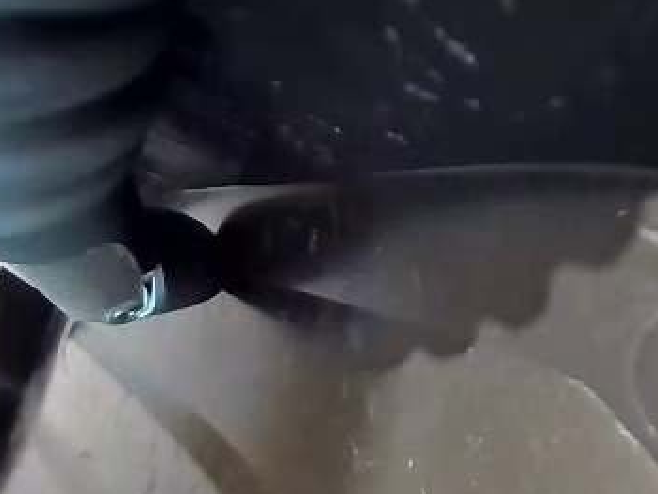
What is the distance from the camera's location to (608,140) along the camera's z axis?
0.317ft

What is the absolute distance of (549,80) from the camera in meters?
0.090

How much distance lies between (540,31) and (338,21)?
0.028 metres

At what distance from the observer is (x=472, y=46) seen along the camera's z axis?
0.286ft

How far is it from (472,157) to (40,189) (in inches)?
2.78

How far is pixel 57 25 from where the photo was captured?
76 mm

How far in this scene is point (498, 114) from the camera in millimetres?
98

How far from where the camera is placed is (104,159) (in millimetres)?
95

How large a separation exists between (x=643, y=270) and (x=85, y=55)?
8.9cm

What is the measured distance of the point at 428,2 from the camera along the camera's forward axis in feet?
0.269

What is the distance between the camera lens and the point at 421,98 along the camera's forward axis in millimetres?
99

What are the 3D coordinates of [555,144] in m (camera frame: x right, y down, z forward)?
(0.038, -0.017, 0.100)

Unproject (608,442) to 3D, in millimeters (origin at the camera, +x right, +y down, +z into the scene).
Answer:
(44, 31, 91)

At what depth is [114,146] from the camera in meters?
0.094

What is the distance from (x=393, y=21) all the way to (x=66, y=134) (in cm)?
5.0

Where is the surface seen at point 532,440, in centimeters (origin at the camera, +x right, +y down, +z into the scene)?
(3.4, 3.2, 9.6)
